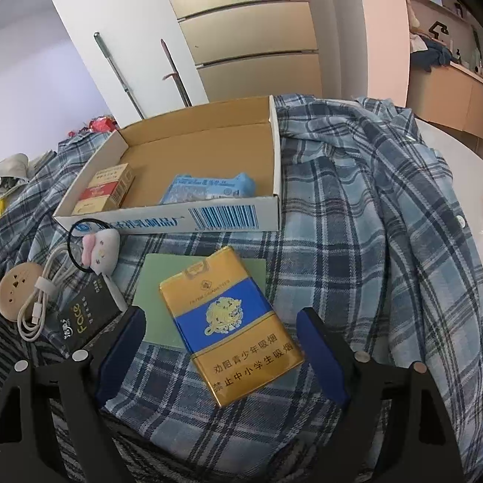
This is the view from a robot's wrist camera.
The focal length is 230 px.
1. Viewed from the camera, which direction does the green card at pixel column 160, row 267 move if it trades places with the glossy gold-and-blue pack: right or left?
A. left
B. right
B
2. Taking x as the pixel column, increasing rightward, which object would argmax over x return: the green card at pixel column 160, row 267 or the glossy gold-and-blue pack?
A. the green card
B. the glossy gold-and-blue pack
B
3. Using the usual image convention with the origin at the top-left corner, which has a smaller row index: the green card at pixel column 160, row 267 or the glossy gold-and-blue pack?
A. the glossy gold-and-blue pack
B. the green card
B
